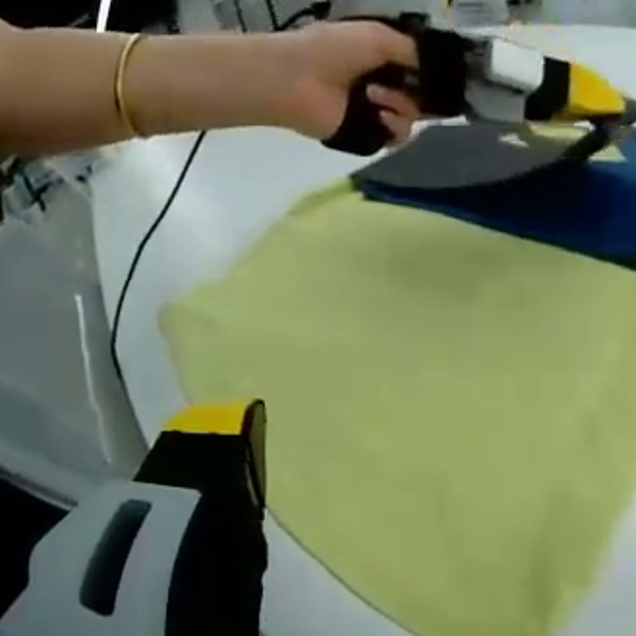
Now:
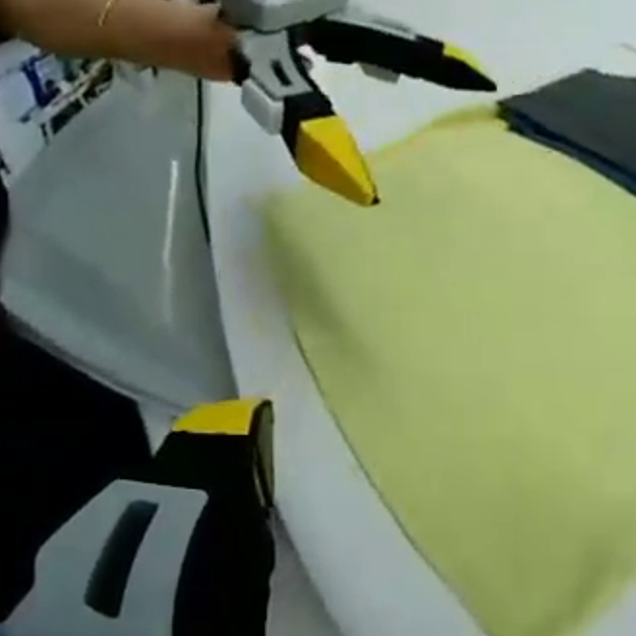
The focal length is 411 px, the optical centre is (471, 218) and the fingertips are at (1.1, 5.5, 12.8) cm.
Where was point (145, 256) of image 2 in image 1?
[72, 386]
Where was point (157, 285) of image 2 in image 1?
[89, 418]
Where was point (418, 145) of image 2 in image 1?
[283, 234]
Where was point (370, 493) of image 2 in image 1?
[307, 559]
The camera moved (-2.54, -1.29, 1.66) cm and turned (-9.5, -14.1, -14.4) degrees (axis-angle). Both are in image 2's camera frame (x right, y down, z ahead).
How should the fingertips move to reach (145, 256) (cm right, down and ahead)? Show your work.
In image 1: (72, 386)
Lens distortion: too large to triangulate
Estimated depth ~ 22.7 cm
Right of the camera ~ -23.4 cm
Down from the camera ~ 2.7 cm
From the fingertips = (right, down, depth) - fingertips = (-23.4, 2.7, 22.7) - (1.1, 5.5, 12.8) = (-24.5, -2.8, 9.9) cm
Between the fingers? no
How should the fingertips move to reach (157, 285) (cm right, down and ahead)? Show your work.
In image 1: (89, 418)
Lens distortion: too large to triangulate
Estimated depth ~ 21.8 cm
Right of the camera ~ -21.4 cm
Down from the camera ~ 4.6 cm
From the fingertips = (right, down, depth) - fingertips = (-21.4, 4.6, 21.8) - (1.1, 5.5, 12.8) = (-22.5, -0.9, 9.0) cm
Between the fingers? no
